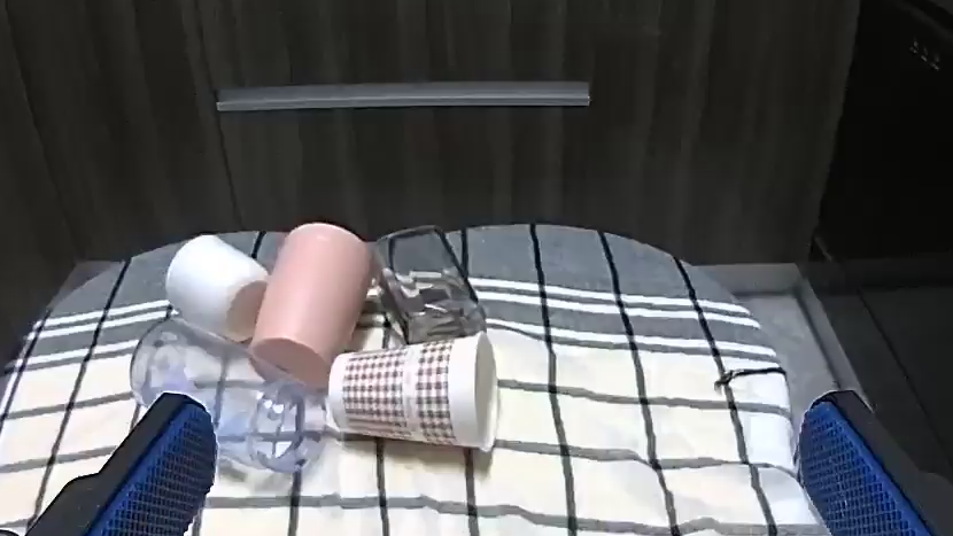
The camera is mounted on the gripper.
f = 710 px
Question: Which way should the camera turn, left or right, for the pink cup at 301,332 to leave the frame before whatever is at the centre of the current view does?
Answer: right

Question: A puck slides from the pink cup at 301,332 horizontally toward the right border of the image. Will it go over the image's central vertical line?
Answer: yes

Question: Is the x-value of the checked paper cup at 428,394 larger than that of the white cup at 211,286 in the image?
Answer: yes

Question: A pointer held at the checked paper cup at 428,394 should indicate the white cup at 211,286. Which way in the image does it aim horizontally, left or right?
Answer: left

